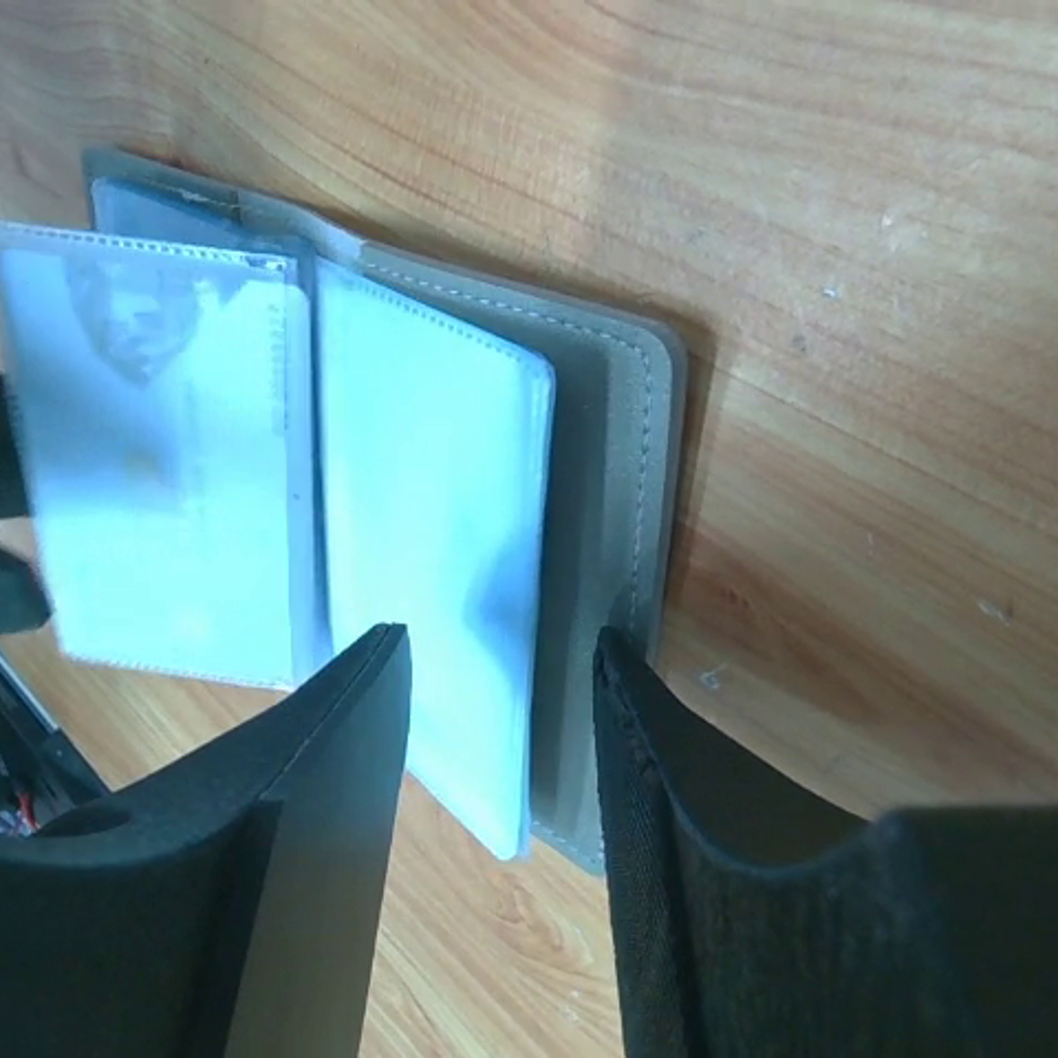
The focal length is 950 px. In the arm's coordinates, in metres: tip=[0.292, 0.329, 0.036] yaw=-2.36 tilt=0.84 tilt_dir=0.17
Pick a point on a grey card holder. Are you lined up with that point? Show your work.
Grey card holder: at (613, 351)
Going straight down, the gripper lands at: (522, 631)
Error right in the image ≈ 0.013 m
Error up in the image ≈ 0.047 m
Image right, in the arm's axes = (cos(yaw), sin(yaw)) = (cos(-2.36), sin(-2.36)) = (-0.710, -0.704)
Image up, in the arm's axes = (-sin(yaw), cos(yaw)) = (0.704, -0.710)
Move = error right × image right + error up × image up = 0.013 × (-0.710, -0.704) + 0.047 × (0.704, -0.710) = (0.024, -0.043) m
New position = tip + move = (0.292, 0.329) + (0.024, -0.043) = (0.316, 0.286) m
Distance to move = √(0.024² + (-0.043)²) = 0.049 m
Lined up (within 0.02 m)? 0.049 ≥ 0.02, so no
